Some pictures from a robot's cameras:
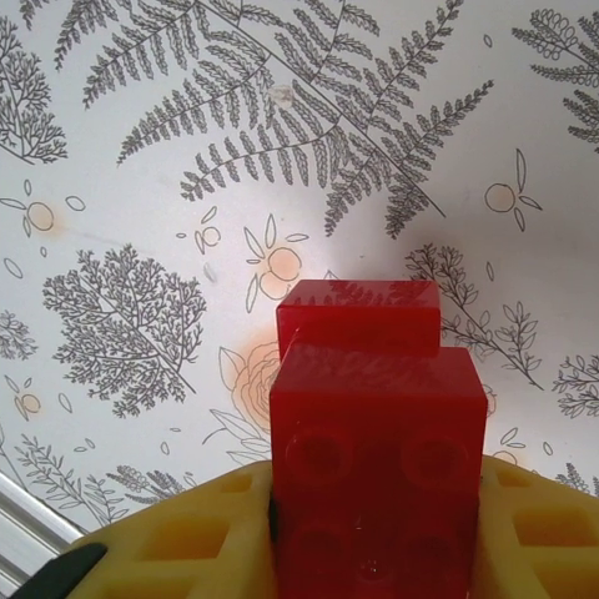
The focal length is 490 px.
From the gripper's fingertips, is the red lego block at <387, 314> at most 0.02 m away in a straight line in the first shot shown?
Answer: nope
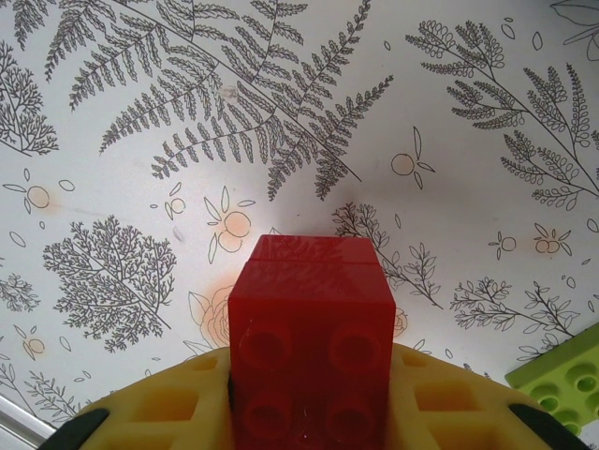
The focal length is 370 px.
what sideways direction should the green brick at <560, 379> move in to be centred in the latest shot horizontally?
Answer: left
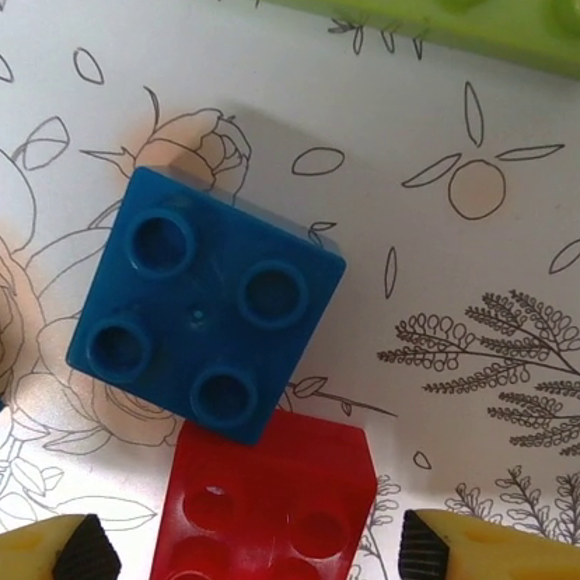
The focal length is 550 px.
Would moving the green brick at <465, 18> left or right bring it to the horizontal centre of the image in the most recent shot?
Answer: left
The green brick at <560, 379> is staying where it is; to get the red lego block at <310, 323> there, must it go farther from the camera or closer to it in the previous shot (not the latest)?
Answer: farther
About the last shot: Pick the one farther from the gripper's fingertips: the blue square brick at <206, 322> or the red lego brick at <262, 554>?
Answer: the blue square brick
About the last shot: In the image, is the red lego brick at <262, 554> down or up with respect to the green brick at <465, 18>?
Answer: down
